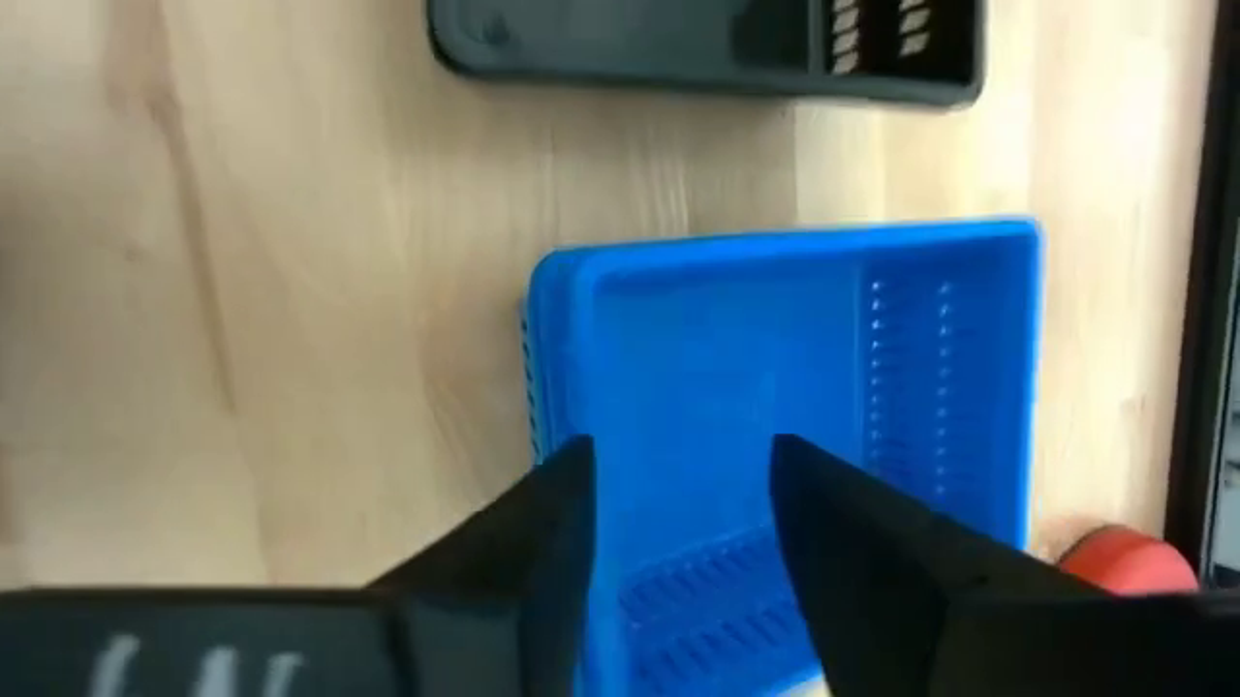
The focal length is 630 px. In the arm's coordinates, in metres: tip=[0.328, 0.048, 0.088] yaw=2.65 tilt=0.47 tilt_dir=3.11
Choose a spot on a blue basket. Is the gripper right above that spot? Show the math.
Blue basket: at (845, 337)
Where the gripper would land: (535, 370)
Offset right in the image ~ 0.121 m
Offset up in the image ~ 0.005 m
Image right, in the arm's axes = (cos(yaw), sin(yaw)) = (cos(2.65), sin(2.65)) = (-0.882, 0.472)
Image up, in the arm's axes = (-sin(yaw), cos(yaw)) = (-0.472, -0.882)
Move = offset right * image right + offset up * image up = 0.121 * (-0.882, 0.472) + 0.005 * (-0.472, -0.882) = (-0.109, 0.053) m
New position = tip + move = (0.328, 0.048) + (-0.109, 0.053) = (0.219, 0.101) m
Length of the move = sqrt((-0.109)**2 + 0.053**2) = 0.121 m
Lined up (within 0.02 m)? 0.121 >= 0.02, so no
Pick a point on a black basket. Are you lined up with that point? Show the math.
Black basket: at (872, 49)
Where the gripper would land: (535, 370)
Offset right in the image ~ 0.107 m
Offset up in the image ~ 0.101 m
Image right, in the arm's axes = (cos(yaw), sin(yaw)) = (cos(2.65), sin(2.65)) = (-0.882, 0.472)
Image up, in the arm's axes = (-sin(yaw), cos(yaw)) = (-0.472, -0.882)
Move = offset right * image right + offset up * image up = 0.107 * (-0.882, 0.472) + 0.101 * (-0.472, -0.882) = (-0.142, -0.039) m
New position = tip + move = (0.328, 0.048) + (-0.142, -0.039) = (0.186, 0.009) m
Length of the move = sqrt((-0.142)**2 + (-0.039)**2) = 0.147 m
Lined up (within 0.02 m)? 0.147 >= 0.02, so no
